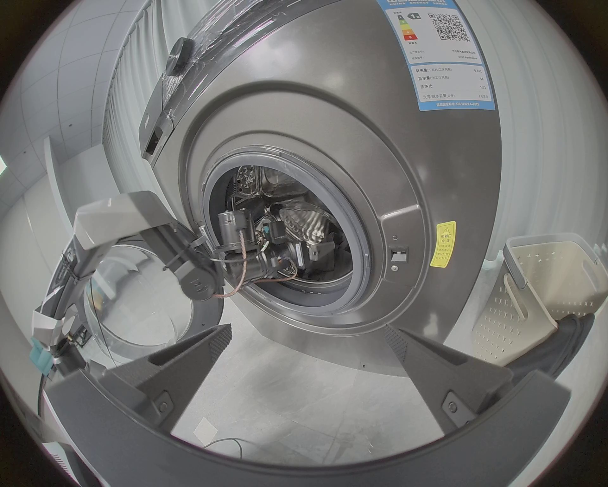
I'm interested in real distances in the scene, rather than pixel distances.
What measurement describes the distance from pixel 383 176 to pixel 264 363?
699 millimetres

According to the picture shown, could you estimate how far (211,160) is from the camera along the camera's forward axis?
0.705 feet

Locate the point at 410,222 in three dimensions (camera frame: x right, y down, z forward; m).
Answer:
(0.102, -0.020, 0.143)

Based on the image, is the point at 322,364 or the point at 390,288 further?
the point at 322,364

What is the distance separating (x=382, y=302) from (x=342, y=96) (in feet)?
0.82

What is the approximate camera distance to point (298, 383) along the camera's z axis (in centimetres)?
44.3

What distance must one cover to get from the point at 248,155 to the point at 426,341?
9.05 inches

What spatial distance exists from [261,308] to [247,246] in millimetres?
249

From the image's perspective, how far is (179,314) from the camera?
33.9 centimetres

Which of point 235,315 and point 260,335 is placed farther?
point 235,315

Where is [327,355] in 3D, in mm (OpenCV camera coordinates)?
(68, 339, 436)

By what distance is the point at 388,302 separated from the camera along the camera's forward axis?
0.704ft

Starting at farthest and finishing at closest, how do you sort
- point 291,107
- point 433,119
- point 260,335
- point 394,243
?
point 260,335
point 394,243
point 291,107
point 433,119

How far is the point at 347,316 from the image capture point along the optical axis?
277mm

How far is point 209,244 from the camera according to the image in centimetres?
35.7

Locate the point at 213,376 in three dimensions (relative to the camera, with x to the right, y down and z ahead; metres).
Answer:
(-0.381, 0.558, 0.512)

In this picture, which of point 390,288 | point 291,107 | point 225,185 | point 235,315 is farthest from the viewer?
point 235,315

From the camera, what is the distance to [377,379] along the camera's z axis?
0.38 m

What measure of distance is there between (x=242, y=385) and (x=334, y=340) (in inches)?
17.33

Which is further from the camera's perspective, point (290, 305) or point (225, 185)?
point (290, 305)

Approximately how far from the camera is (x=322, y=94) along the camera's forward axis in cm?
10.9

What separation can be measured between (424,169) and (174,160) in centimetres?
37.9

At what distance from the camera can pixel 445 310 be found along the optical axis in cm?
17.2
